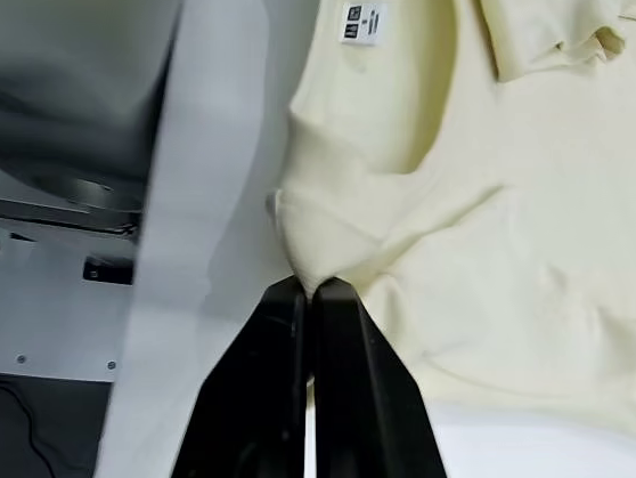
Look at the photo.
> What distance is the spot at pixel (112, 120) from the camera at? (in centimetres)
14 cm.
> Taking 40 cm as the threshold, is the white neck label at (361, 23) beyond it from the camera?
no
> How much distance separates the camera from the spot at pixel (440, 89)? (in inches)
Roughly 7 in from the viewpoint.
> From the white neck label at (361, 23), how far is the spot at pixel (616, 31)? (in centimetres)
The distance is about 19 cm.
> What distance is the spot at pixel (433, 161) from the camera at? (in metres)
Close to 0.16 m.
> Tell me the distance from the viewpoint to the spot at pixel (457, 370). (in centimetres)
Maybe 15 cm.
